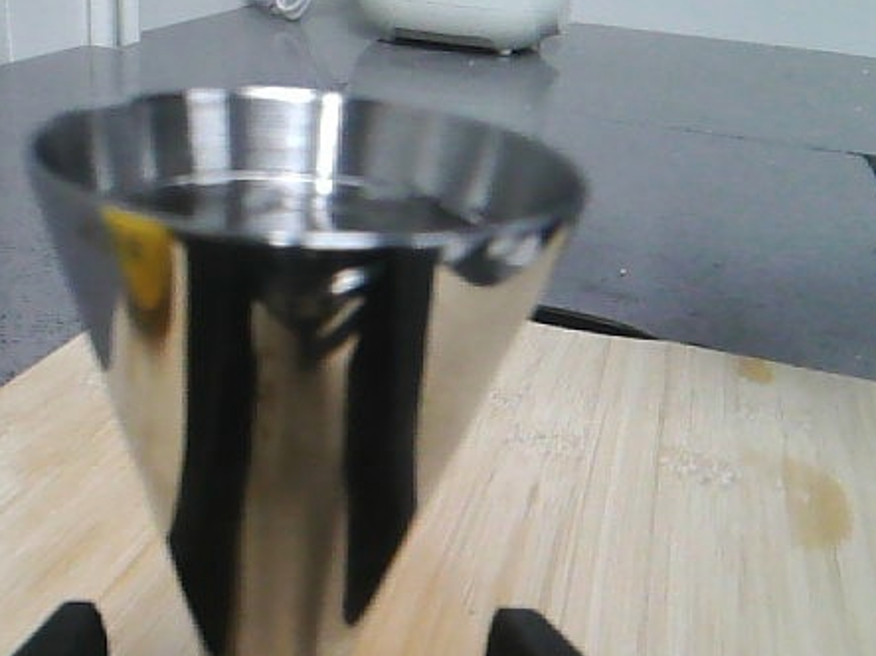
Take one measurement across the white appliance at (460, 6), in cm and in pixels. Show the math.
Real size ≈ 19.3 cm
Endpoints: (362, 6), (562, 6)
Size in the image = 562 - 362 = 200 px
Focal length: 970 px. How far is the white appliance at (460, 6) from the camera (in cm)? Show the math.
Distance from the camera = focal length * real size / size in the image = 970 * 19.3 / 200 = 93.6 cm
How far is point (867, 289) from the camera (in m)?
0.454
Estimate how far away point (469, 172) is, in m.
0.098
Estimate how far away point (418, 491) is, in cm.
8.7
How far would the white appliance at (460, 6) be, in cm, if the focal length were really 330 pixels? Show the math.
Distance from the camera = focal length * real size / size in the image = 330 * 19.3 / 200 = 31.8 cm
